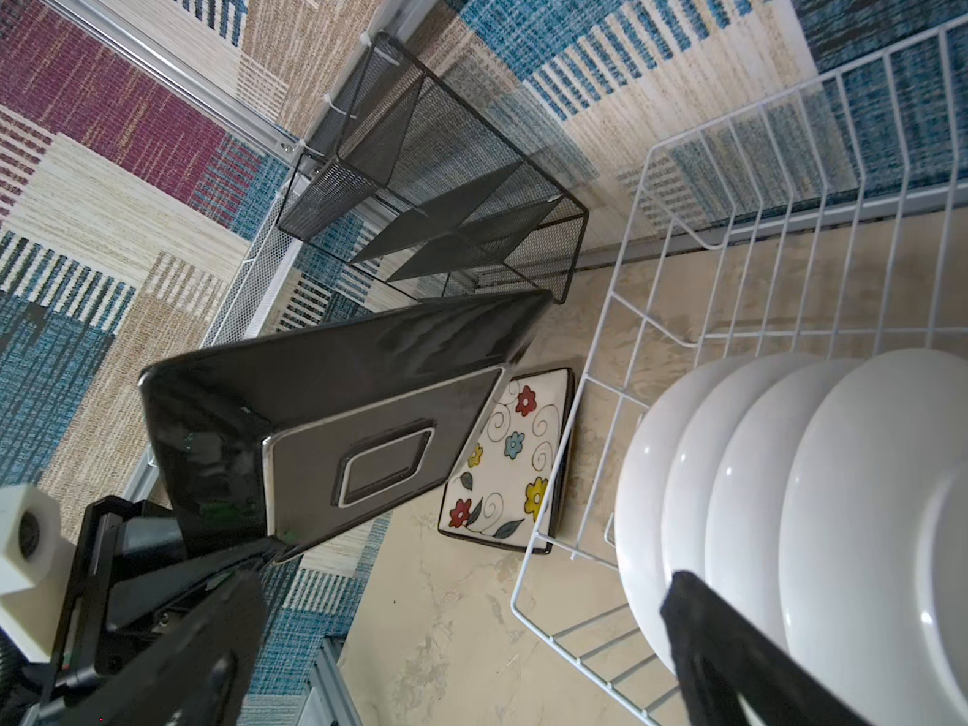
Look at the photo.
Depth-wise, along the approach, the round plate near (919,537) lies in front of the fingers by 6.1 cm.
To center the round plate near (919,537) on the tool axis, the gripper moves 18.5 cm right and 4.7 cm down.
